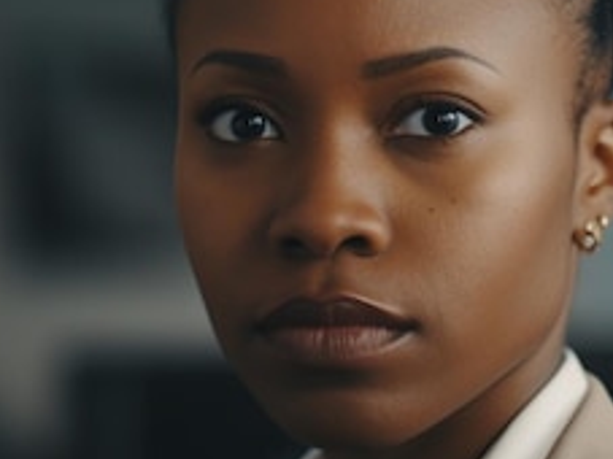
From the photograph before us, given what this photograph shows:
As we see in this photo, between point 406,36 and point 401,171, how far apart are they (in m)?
0.07

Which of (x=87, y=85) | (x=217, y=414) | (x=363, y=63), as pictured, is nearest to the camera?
(x=363, y=63)

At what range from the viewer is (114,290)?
3.71 m

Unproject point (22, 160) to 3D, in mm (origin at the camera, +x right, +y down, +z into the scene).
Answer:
(-534, -131, 3543)

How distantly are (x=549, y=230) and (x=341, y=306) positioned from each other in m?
0.13

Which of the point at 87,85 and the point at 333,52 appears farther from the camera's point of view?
the point at 87,85

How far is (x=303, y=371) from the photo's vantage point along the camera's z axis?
1029 mm

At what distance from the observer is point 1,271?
3525 mm

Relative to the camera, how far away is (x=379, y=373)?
102 centimetres

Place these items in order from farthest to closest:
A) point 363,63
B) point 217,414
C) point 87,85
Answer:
point 87,85
point 217,414
point 363,63

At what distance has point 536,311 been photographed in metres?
1.06

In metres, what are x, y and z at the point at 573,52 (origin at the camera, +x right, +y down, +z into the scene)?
(0.16, -0.10, 1.08)

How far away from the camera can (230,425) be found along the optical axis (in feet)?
7.72

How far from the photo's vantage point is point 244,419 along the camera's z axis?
7.77 ft

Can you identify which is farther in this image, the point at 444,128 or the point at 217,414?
the point at 217,414

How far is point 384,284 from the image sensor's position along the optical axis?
3.30 feet

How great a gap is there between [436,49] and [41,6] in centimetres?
269

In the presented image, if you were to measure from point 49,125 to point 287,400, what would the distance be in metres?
2.57

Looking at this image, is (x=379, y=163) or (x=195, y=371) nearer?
(x=379, y=163)

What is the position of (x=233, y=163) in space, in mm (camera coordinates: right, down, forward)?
(-41, -38, 1061)

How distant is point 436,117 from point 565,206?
0.10m

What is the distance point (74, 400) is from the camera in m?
3.48

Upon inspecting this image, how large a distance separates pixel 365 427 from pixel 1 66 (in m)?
2.59
